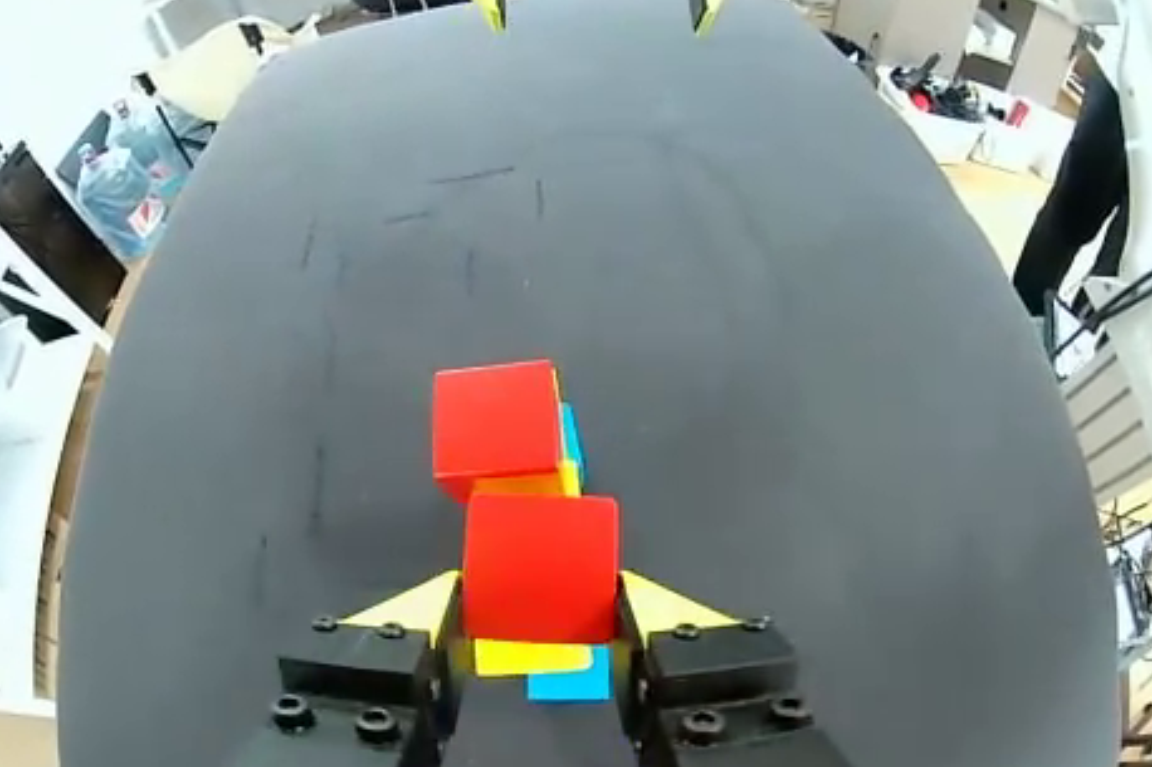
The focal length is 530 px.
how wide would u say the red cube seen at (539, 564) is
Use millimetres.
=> It measures about 30 millimetres.
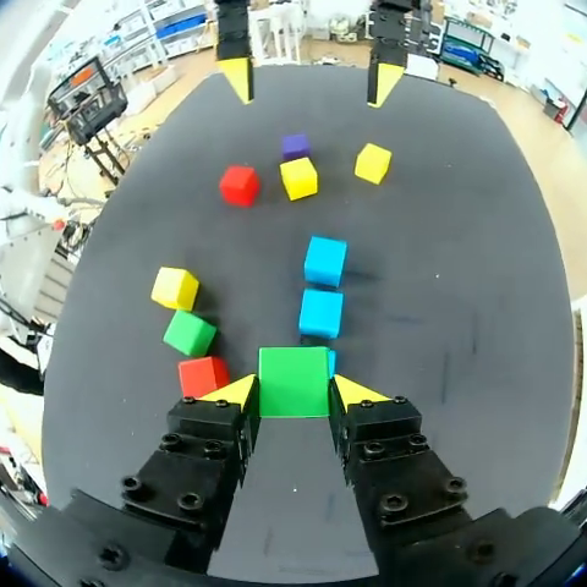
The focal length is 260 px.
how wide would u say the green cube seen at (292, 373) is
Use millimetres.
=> It measures about 29 millimetres.
